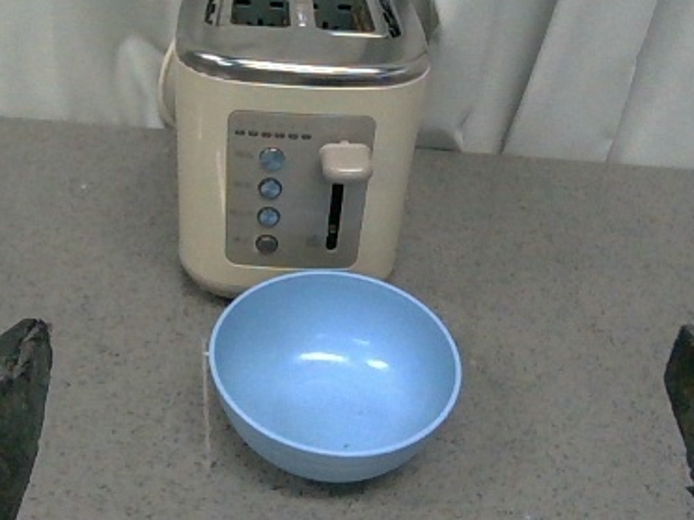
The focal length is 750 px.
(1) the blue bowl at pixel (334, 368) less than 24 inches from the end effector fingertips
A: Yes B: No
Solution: A
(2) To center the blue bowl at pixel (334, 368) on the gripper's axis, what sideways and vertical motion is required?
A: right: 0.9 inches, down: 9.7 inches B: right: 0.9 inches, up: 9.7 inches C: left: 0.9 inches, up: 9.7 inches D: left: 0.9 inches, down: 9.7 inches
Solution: A
